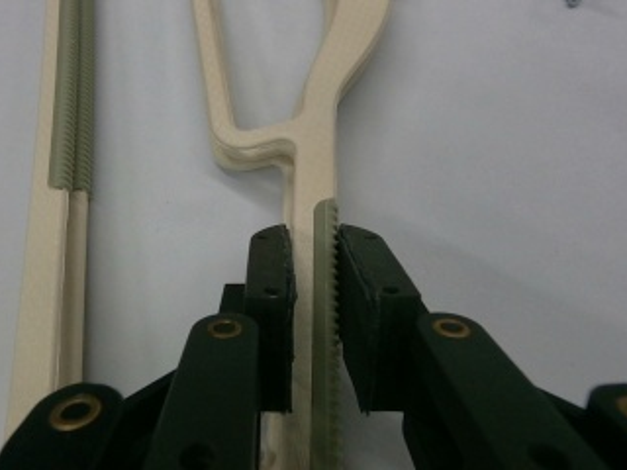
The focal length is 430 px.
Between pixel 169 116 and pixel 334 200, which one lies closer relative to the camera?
pixel 334 200

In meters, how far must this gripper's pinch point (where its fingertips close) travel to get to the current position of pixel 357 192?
0.036

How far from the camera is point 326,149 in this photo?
11.5 cm

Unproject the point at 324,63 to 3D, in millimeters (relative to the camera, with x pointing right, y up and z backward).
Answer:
(3, 54, -134)

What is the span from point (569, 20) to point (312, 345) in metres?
0.152

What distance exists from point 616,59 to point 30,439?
19.1 cm

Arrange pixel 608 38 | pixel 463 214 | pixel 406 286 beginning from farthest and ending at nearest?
pixel 608 38 > pixel 463 214 > pixel 406 286

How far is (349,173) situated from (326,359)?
0.069m

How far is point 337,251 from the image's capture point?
9.8 centimetres

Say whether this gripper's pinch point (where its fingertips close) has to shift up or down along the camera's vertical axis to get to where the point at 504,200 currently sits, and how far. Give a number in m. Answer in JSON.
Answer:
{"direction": "up", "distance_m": 0.019}

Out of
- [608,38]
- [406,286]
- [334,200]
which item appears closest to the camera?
[406,286]

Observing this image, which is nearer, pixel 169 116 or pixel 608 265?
pixel 608 265

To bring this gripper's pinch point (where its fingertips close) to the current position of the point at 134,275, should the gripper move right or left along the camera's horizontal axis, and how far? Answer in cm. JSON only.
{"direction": "left", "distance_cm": 5.5}

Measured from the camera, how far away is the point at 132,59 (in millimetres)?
164

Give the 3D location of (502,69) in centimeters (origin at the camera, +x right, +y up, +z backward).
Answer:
(6.5, 5.8, -15.3)

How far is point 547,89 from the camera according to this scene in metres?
0.149

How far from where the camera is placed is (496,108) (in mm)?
147

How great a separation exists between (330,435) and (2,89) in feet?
0.594

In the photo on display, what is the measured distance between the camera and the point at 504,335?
11.9 centimetres

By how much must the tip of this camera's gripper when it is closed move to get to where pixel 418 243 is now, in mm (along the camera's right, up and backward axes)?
(32, 6, -17)

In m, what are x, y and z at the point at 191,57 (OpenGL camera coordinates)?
(-0.048, 0.070, -0.163)

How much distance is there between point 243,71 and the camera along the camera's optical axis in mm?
158

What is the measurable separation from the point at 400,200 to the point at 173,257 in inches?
2.89

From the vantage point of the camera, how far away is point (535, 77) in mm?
151

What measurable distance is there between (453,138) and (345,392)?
9.1cm

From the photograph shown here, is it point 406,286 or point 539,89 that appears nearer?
point 406,286

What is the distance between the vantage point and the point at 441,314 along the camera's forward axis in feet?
0.250
